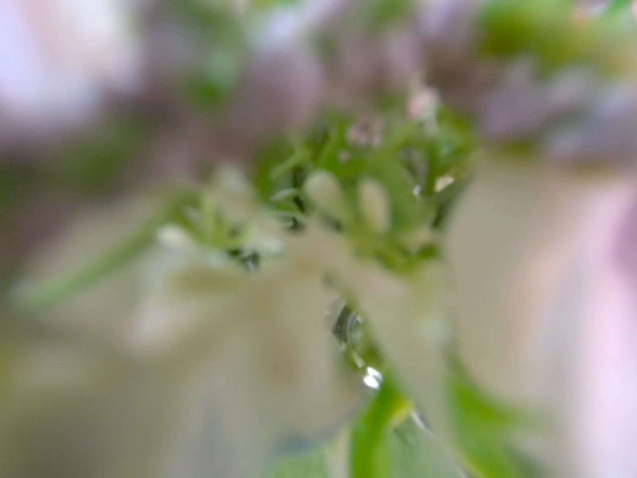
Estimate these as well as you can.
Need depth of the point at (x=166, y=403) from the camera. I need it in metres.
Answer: Its depth is about 0.061 metres.
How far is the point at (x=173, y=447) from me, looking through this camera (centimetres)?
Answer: Its depth is about 6.9 centimetres.
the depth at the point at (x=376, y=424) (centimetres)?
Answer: 7.1 centimetres.
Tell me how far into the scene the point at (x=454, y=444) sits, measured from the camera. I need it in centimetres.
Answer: It's roughly 6.9 centimetres from the lens.
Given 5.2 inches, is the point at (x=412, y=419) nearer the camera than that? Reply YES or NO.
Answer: YES.
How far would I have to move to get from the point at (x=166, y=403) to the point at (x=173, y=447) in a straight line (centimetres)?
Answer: Straight line: 1.8 centimetres.
